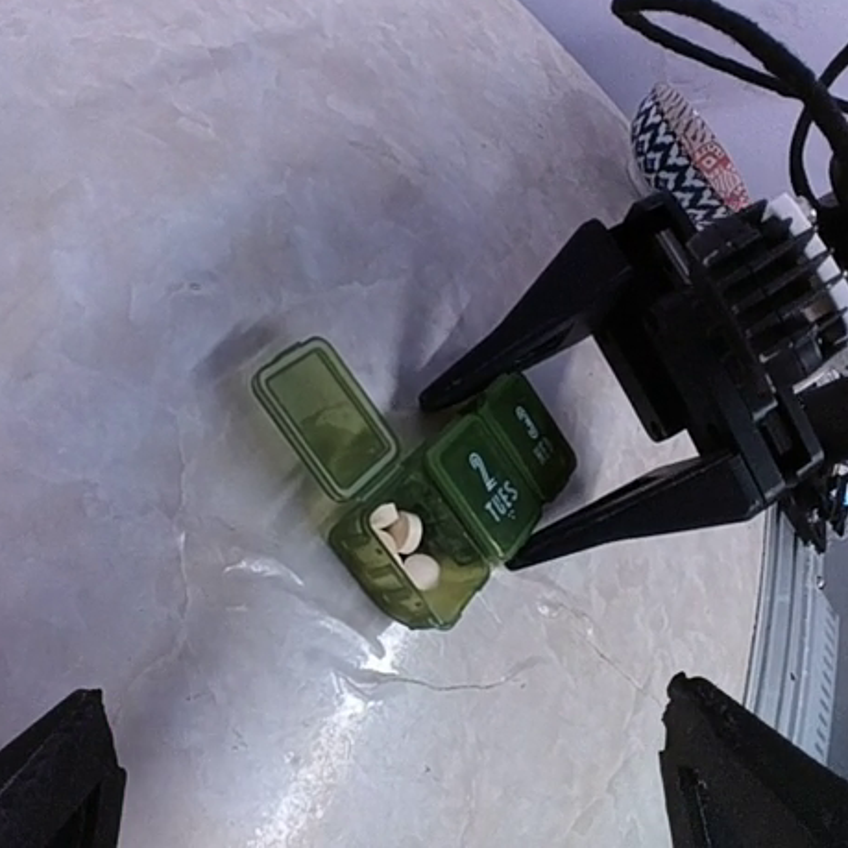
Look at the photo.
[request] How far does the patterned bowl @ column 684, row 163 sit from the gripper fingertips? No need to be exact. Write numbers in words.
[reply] thirty-nine centimetres
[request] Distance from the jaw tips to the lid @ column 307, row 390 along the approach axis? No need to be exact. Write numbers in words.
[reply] nine centimetres
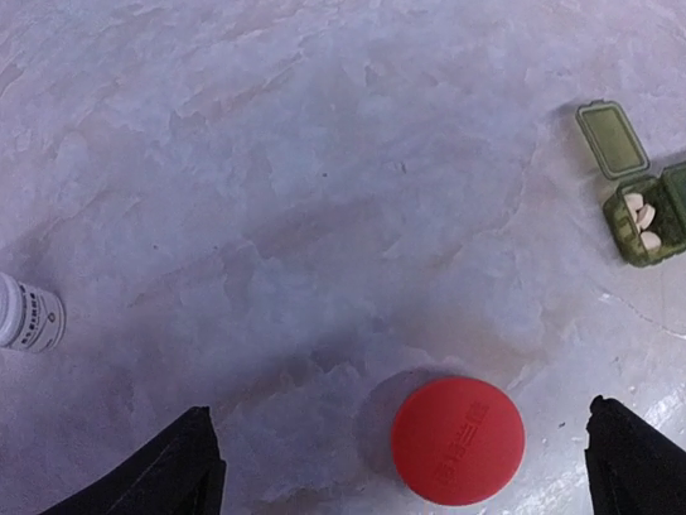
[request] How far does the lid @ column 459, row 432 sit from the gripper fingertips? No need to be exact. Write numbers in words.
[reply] seven centimetres
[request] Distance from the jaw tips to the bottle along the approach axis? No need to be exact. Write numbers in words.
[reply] six centimetres
